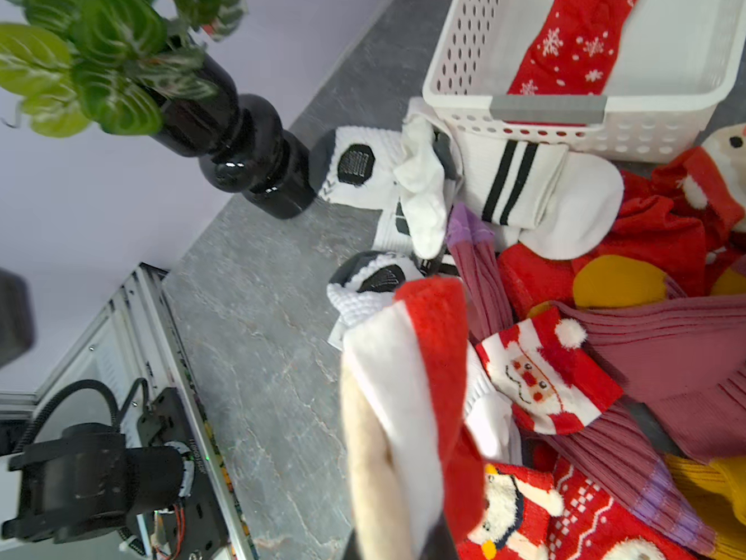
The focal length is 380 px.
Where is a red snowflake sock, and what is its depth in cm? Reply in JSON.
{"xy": [568, 62], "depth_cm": 34.5}
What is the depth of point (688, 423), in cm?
25.0
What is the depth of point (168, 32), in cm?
25.0
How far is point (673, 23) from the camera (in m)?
0.322
